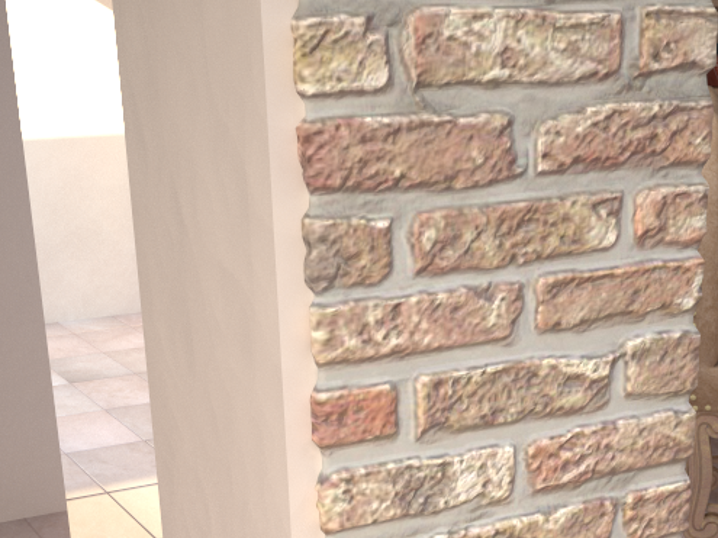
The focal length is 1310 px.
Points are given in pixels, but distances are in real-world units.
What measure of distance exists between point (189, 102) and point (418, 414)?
352 mm

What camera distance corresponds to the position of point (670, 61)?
4.11 feet

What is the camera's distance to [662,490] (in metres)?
1.33

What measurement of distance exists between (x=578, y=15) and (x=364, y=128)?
23 centimetres

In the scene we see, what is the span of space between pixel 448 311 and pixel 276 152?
0.21m

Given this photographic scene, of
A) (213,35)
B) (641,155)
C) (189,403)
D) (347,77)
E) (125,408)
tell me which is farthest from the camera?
(125,408)

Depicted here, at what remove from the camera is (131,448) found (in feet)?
15.5

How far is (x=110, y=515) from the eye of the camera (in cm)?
403

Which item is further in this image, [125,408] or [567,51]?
[125,408]

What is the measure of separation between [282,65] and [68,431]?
13.4 ft

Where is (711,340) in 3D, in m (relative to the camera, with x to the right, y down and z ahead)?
(0.93, 0.19, 3.47)

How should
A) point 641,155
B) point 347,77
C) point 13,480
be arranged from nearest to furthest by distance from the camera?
point 347,77, point 641,155, point 13,480

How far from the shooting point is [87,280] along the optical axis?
7050mm

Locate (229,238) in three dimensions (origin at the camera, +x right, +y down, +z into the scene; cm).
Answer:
(-11, -2, 120)

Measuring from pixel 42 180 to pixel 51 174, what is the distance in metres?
0.05

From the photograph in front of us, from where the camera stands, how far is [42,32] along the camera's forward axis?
6812 mm

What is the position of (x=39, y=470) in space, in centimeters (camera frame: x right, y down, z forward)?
(-98, 62, 404)

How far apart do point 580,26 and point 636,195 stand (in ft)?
0.54

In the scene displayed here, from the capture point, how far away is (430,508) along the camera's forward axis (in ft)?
3.94

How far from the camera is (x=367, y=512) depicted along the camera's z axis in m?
1.17

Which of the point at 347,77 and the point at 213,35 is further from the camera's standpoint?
the point at 213,35

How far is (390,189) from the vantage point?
115 cm

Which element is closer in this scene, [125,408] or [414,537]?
[414,537]
